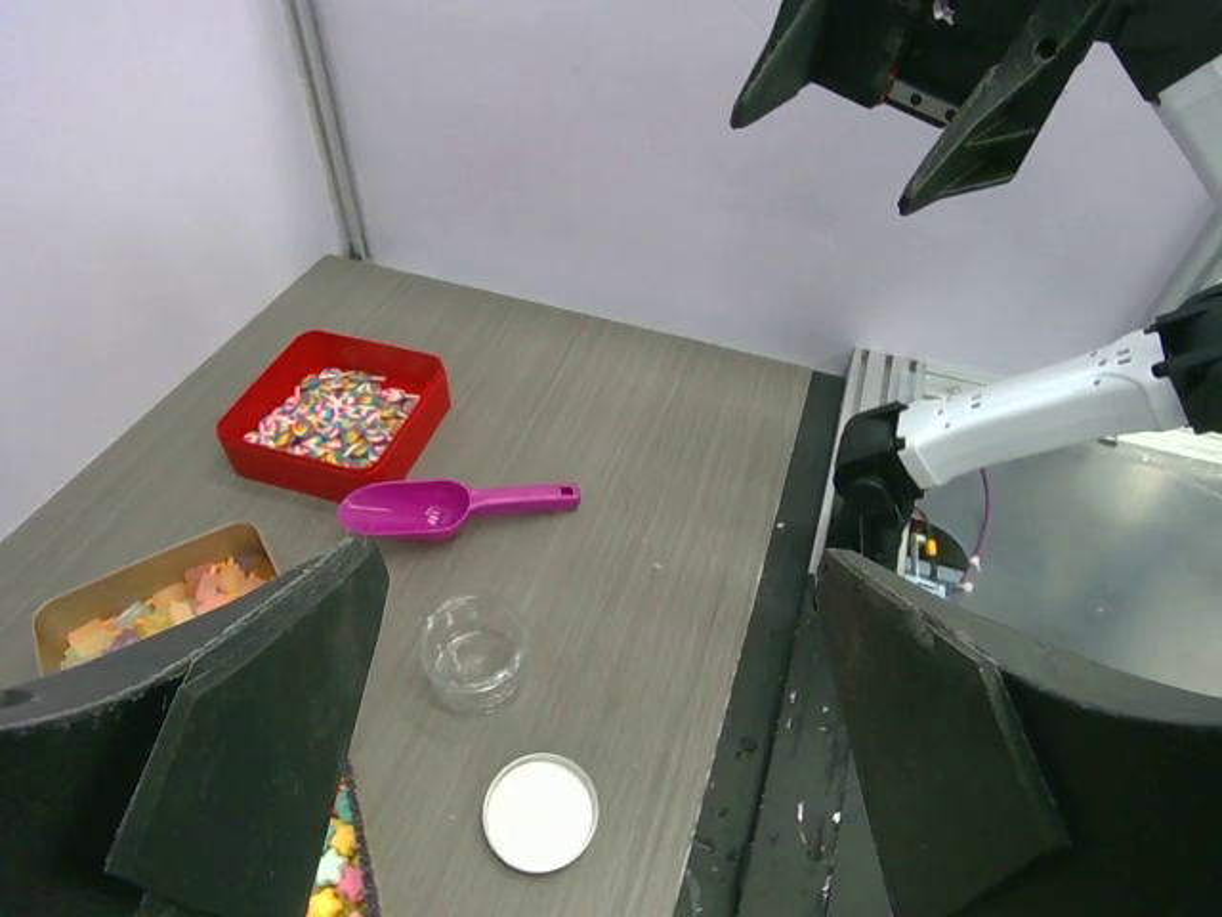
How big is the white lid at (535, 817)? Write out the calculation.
Real span ≈ 8.5 cm
Edge pixels: (498, 855), (583, 770)
Span in the image = √((583 − 498)² + (855 − 770)²) = 120 px
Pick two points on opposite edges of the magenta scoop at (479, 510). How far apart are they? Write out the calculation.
Real span ≈ 22.5 cm
Edge pixels: (338, 510), (573, 510)
Span in the image = 573 − 338 = 235 px
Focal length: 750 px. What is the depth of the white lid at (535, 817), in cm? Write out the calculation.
Distance from the camera = focal length × real span ÷ span in the image = 750 × 8.5 ÷ 120 = 53.1 cm
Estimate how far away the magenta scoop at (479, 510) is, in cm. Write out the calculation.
Distance from the camera = focal length × real span ÷ span in the image = 750 × 22.5 ÷ 235 = 71.8 cm
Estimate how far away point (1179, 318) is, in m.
0.50
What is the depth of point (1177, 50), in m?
0.37
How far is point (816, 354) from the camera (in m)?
0.98
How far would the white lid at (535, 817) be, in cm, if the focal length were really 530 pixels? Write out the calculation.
Distance from the camera = focal length × real span ÷ span in the image = 530 × 8.5 ÷ 120 = 37.5 cm
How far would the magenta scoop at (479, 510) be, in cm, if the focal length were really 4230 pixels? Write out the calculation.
Distance from the camera = focal length × real span ÷ span in the image = 4230 × 22.5 ÷ 235 = 405.0 cm
